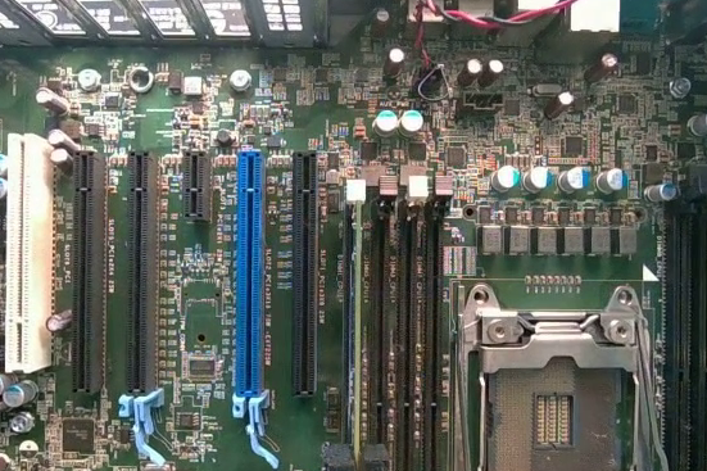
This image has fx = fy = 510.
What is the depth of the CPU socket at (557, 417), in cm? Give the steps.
Real size ≈ 7.6 cm
Endpoints: (457, 416), (656, 419)
Apparent size = √((656 − 457)² + (419 − 416)²) = 199 px
Distance from the camera = focal length × real size ÷ apparent size = 510 × 7.6 ÷ 199 = 19.5 cm
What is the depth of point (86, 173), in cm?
18.6
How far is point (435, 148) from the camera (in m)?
0.195
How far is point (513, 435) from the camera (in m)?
0.192
